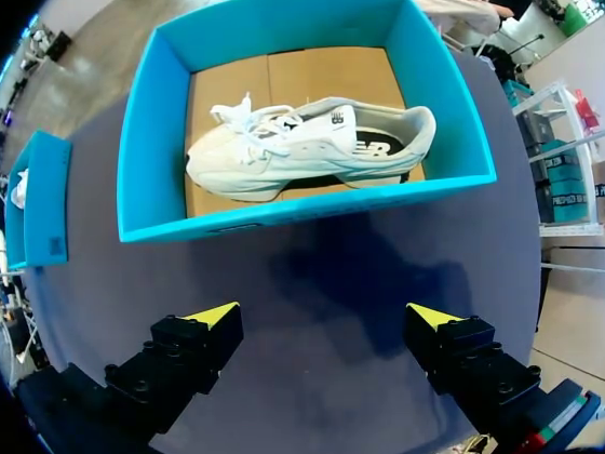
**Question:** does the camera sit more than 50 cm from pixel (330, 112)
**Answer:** No

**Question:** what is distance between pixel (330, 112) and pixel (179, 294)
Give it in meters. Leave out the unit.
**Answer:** 0.321

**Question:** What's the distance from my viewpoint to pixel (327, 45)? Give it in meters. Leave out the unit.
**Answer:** 0.300

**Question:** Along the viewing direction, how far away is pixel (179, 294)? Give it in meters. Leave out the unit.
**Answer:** 0.304

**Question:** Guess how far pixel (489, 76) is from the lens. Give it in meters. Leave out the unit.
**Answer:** 0.302

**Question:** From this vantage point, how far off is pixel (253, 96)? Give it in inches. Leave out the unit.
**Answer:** 12.1

